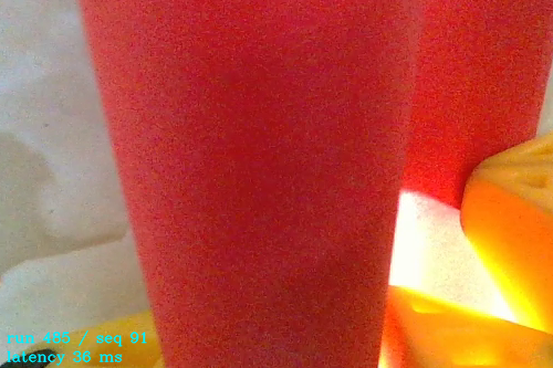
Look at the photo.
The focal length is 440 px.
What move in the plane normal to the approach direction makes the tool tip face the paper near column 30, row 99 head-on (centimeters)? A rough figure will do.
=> left 4 cm and up 5 cm
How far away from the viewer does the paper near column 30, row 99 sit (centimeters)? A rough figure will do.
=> 6 cm
